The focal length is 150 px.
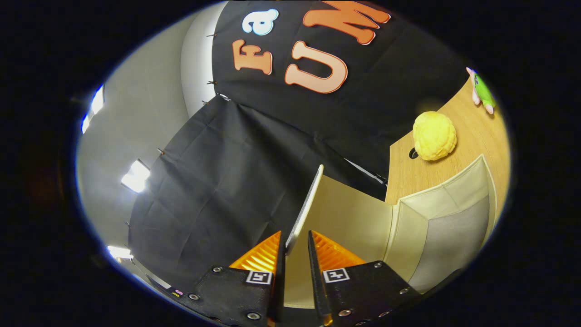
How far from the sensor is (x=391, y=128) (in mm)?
628

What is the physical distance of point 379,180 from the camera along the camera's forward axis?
2.763ft

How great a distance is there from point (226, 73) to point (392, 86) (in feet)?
3.493

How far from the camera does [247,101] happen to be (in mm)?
976

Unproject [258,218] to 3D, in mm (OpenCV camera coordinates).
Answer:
(-192, 299, 735)

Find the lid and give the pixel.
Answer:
(308, 204)

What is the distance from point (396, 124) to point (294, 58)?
0.630 metres

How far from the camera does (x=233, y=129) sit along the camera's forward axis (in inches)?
36.37

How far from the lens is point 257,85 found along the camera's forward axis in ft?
2.613

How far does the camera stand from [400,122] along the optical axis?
22.31 inches

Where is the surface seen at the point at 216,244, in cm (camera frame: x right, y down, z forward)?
(-44.7, 48.8, 66.2)

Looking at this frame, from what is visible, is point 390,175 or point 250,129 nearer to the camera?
point 390,175

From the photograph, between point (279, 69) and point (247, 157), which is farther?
point (247, 157)

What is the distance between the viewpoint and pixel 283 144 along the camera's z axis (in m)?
0.878

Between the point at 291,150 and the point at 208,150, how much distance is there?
56.3 cm

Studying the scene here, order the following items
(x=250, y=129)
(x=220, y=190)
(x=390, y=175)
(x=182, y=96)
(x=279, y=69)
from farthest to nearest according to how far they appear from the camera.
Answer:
(x=182, y=96) > (x=250, y=129) > (x=220, y=190) > (x=279, y=69) > (x=390, y=175)

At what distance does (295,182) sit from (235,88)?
899 mm

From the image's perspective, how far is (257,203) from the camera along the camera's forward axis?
763 millimetres
